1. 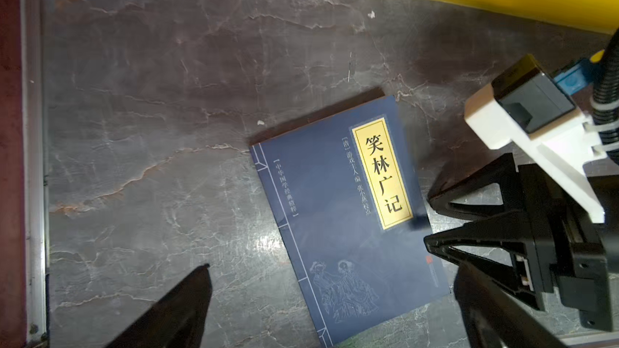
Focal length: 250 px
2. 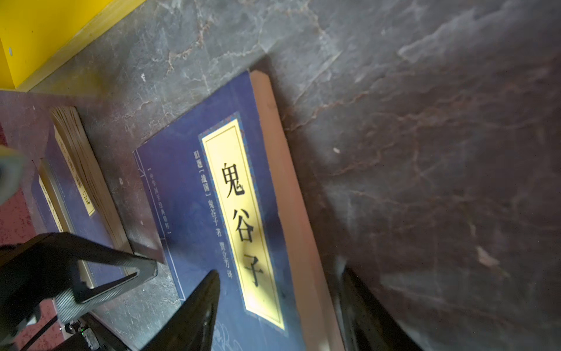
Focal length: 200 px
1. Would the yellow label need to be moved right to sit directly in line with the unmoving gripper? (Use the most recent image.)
Yes.
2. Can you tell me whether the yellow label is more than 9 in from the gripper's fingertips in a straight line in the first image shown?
No.
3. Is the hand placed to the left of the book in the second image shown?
No.
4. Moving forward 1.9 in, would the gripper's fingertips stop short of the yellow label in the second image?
No.
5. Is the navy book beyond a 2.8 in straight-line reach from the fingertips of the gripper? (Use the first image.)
Yes.
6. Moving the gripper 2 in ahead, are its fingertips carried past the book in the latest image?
Yes.
